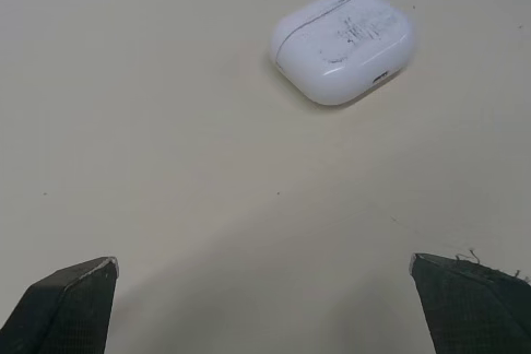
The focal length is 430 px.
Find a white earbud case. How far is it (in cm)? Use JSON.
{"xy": [345, 42], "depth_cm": 14.6}
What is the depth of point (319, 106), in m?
0.162
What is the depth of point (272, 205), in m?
0.144
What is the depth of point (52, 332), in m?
0.066
